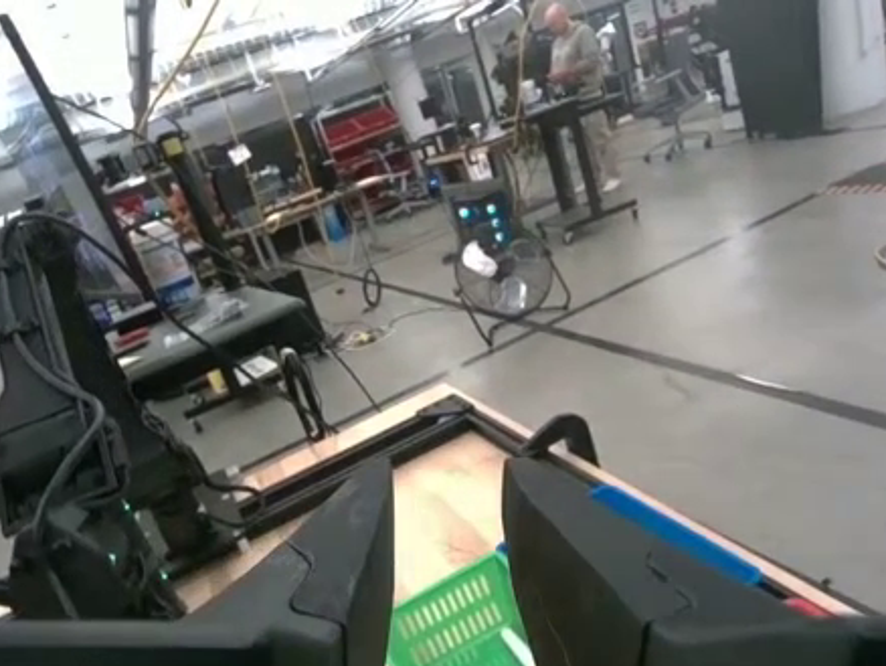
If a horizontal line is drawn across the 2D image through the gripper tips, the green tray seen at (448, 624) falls below it.
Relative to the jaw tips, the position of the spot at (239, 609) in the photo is lower.
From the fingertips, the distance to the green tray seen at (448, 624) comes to 425 mm.
